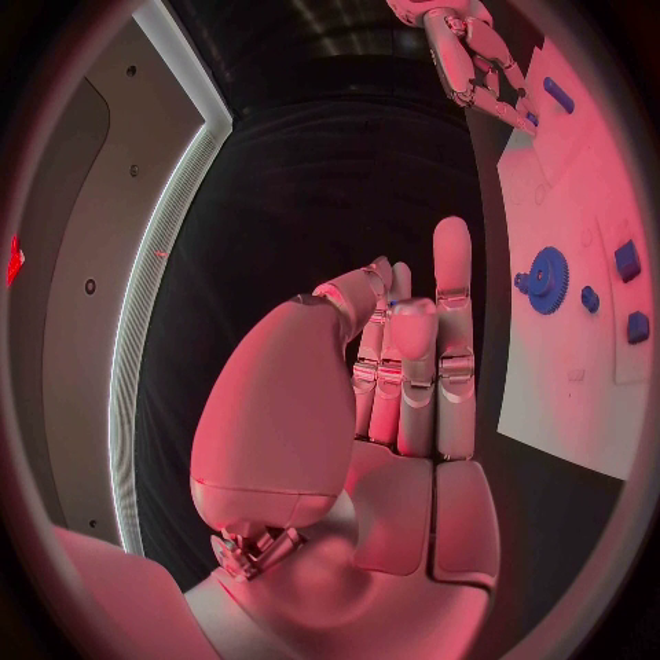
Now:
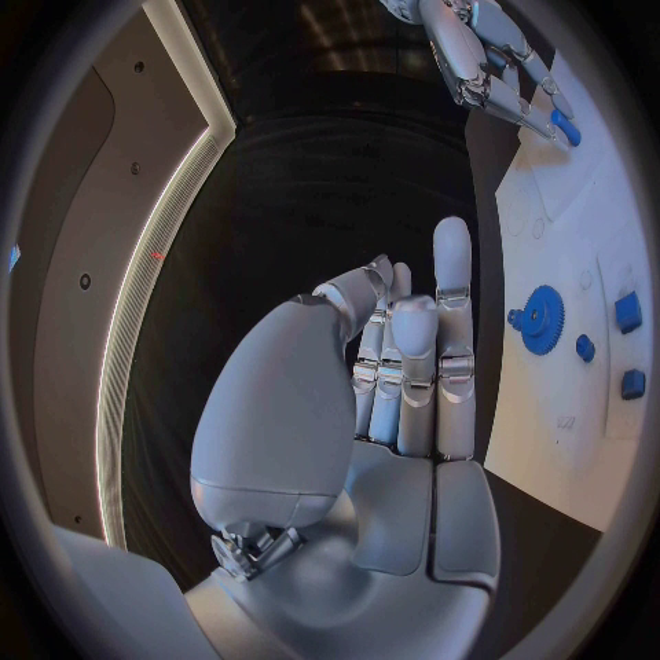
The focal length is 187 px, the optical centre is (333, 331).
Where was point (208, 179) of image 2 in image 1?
[207, 174]
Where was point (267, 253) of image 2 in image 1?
[272, 240]
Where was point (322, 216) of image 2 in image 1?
[325, 199]
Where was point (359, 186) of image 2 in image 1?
[360, 167]
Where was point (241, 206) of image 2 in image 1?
[243, 197]
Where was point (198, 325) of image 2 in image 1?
[206, 317]
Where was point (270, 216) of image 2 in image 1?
[272, 204]
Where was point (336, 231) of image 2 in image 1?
[339, 213]
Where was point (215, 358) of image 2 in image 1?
[224, 348]
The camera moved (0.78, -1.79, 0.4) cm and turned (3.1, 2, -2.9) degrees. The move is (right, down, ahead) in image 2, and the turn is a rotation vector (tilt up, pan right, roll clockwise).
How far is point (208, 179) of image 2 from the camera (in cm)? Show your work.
In image 1: (207, 174)
Lens distortion: too large to triangulate
Depth by eye ~ 102.2 cm
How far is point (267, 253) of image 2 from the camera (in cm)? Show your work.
In image 1: (272, 240)
Lens distortion: too large to triangulate
Depth by eye ~ 71.3 cm
